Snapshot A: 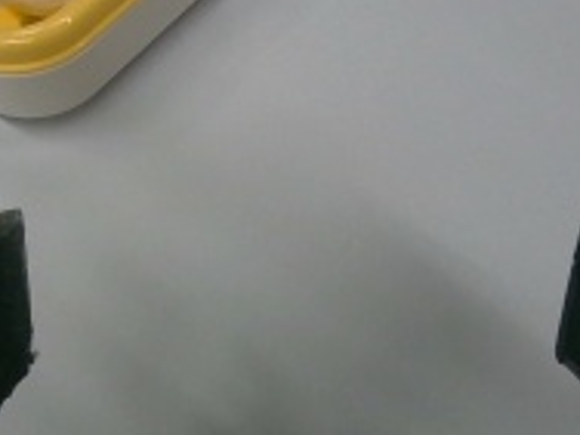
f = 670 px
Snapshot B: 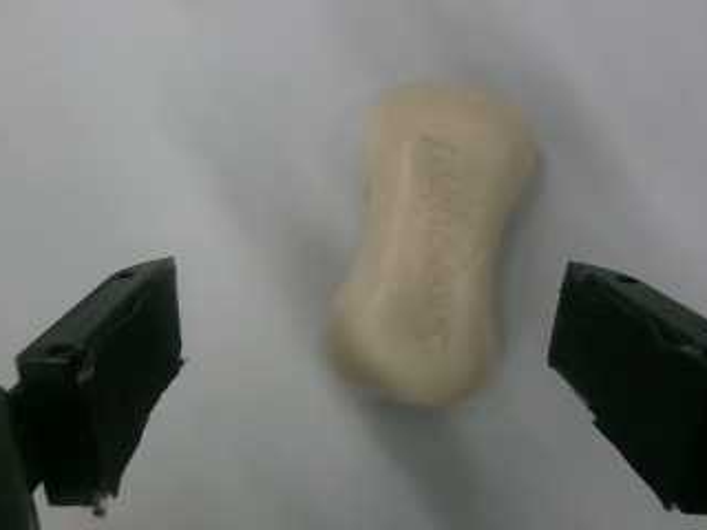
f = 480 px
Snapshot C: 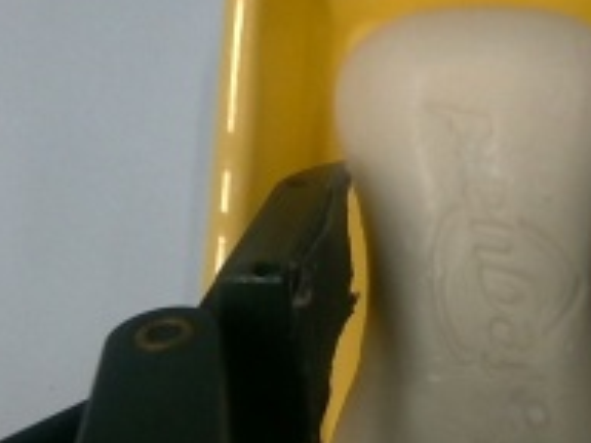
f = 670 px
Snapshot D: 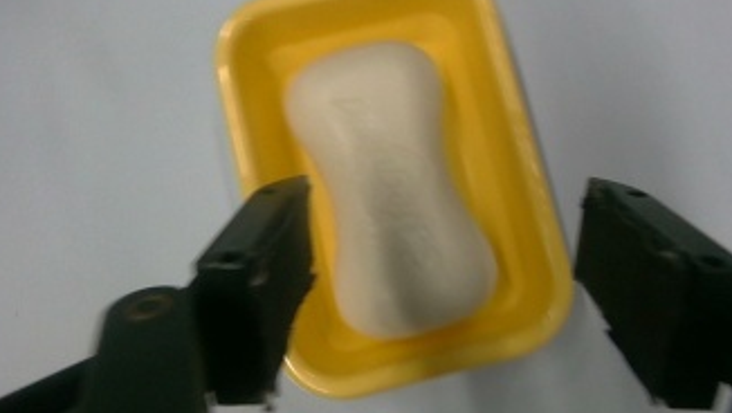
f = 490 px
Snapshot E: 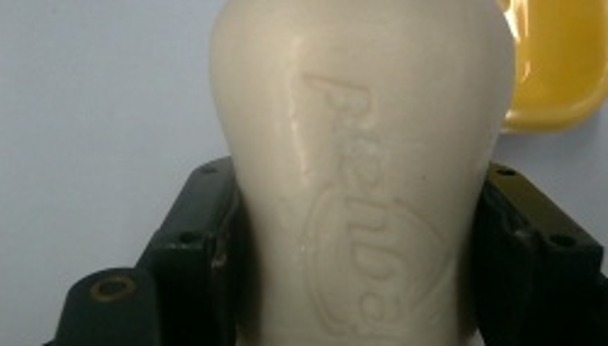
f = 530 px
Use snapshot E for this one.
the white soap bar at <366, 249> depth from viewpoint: 7.0 cm
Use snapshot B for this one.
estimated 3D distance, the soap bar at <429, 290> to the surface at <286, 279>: 5.3 cm
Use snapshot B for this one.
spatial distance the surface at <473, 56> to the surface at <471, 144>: 4.8 cm
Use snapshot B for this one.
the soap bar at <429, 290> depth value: 13.4 cm
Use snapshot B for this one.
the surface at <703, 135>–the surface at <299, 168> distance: 13.5 cm
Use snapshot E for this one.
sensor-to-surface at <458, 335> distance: 7.6 cm
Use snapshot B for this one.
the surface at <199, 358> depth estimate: 16.3 cm
